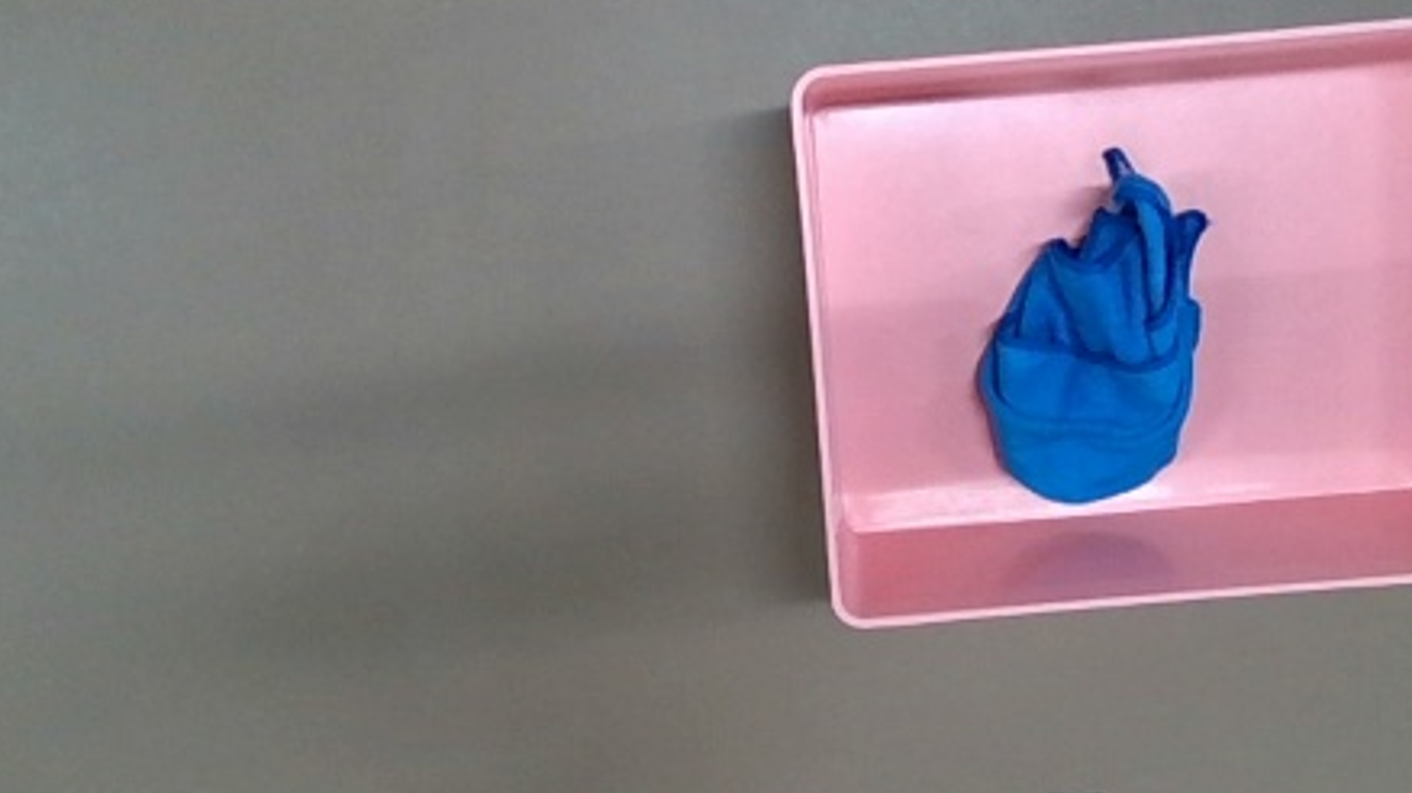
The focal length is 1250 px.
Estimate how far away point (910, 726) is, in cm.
65.9
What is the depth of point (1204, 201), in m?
0.606
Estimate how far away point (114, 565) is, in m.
0.648
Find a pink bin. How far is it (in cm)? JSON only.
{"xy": [1381, 172], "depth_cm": 60.2}
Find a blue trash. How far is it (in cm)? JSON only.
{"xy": [1088, 362], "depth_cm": 59.9}
